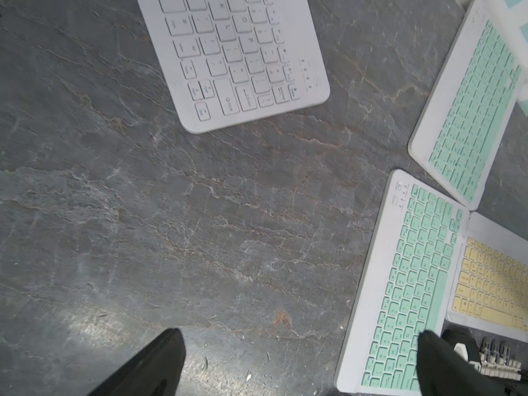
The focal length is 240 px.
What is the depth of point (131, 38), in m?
0.188
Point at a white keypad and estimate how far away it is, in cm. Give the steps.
Location: (237, 63)
Opposite edges: (161, 68), (314, 30)
Size in pixels = sqrt((314 - 161)^2 + (68 - 30)^2) = 158 px
Actual size: about 15.0 cm
Distance from the camera = focal length * actual size / size in pixels = 240 * 15.0 / 158 = 22.8 cm
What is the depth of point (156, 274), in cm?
19.7
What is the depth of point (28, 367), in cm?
16.8
